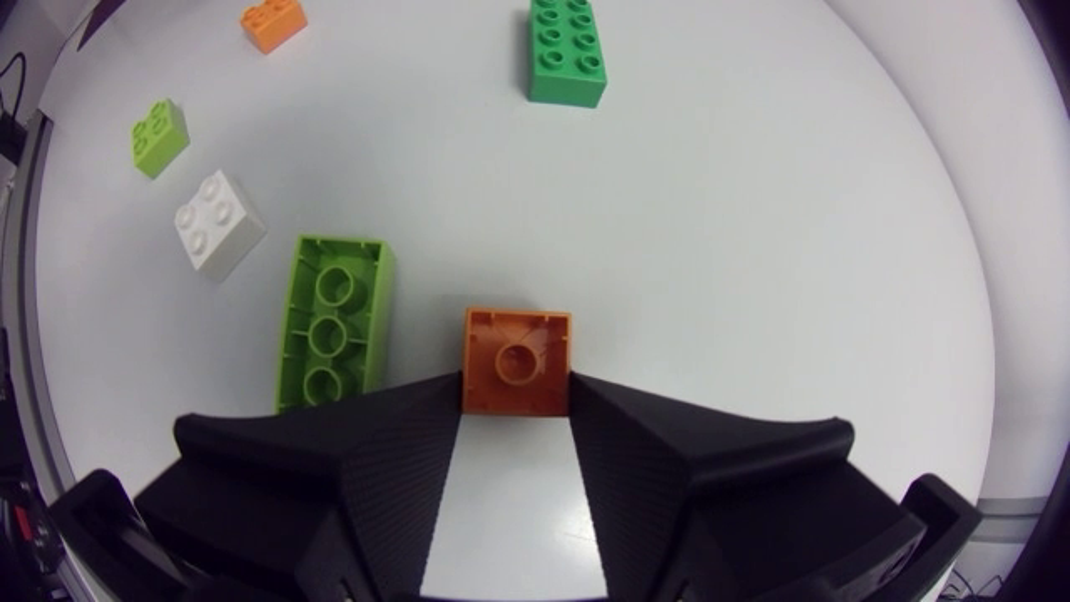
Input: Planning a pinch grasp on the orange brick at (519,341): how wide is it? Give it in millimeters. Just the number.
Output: 31
